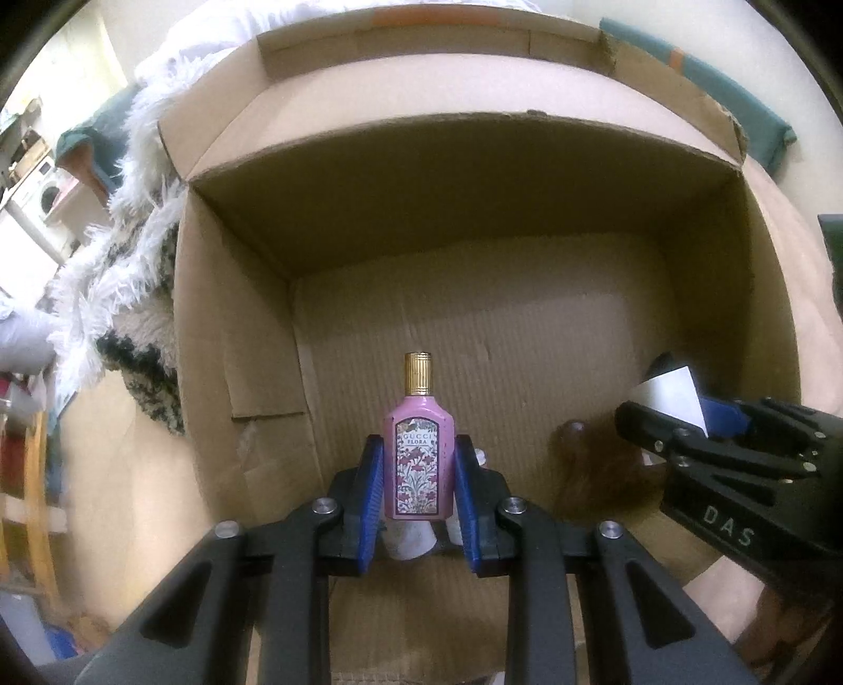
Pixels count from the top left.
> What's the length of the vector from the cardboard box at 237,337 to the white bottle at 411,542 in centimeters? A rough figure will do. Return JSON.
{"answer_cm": 12}
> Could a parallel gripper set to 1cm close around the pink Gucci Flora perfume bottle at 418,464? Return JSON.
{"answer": false}
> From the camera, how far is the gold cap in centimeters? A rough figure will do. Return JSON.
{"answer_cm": 12}
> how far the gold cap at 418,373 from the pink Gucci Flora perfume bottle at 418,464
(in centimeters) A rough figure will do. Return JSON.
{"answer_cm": 3}
